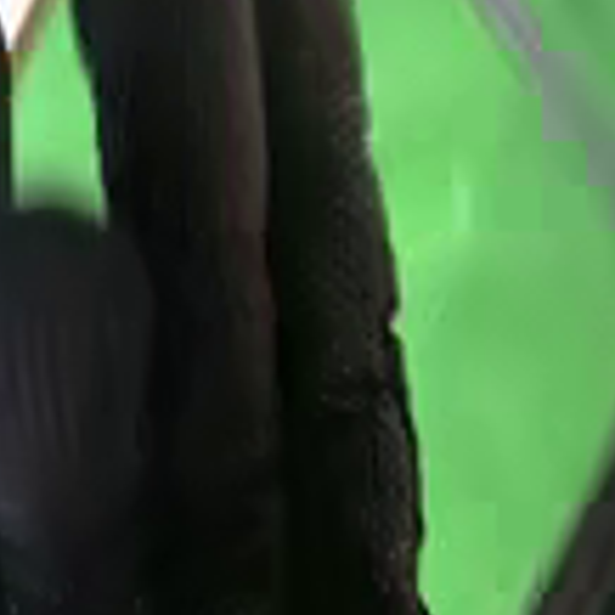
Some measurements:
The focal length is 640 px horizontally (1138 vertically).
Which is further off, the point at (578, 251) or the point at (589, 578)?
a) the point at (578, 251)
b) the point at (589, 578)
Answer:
b)
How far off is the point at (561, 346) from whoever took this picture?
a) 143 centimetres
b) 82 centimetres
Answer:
a)
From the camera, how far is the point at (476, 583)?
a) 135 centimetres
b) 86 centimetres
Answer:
a)
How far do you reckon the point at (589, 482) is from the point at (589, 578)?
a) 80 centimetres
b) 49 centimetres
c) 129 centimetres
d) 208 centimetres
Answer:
c)
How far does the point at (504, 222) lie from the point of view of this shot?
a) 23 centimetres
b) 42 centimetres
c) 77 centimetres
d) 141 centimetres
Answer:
d)
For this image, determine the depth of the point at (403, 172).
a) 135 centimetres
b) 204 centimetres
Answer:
a)
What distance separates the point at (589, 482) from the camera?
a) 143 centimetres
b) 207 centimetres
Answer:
a)
